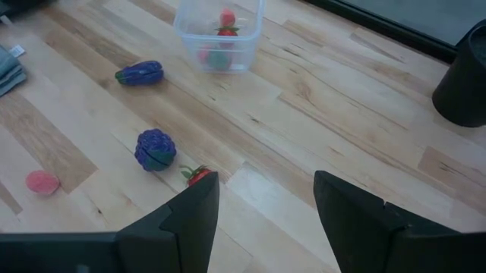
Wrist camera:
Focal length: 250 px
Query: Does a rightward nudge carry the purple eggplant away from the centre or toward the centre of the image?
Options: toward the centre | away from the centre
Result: toward the centre
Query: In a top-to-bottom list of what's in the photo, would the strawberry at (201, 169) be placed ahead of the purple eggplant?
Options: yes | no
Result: no
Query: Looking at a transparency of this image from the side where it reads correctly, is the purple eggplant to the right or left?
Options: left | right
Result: left
